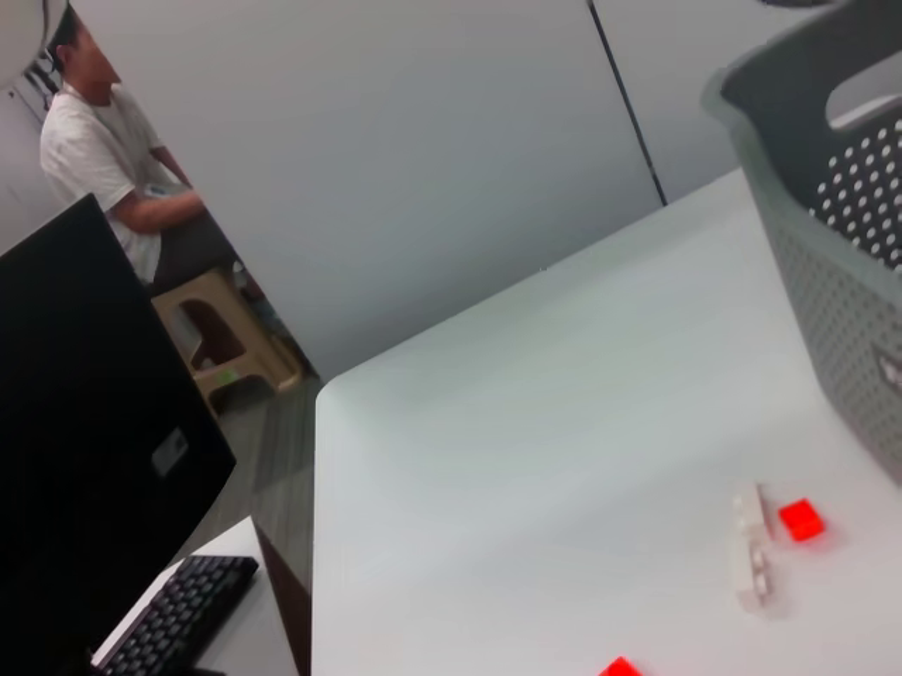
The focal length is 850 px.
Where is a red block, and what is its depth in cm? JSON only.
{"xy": [804, 521], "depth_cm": 41.7}
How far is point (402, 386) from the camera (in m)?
0.74
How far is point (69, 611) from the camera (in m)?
0.79
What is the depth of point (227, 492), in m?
2.23
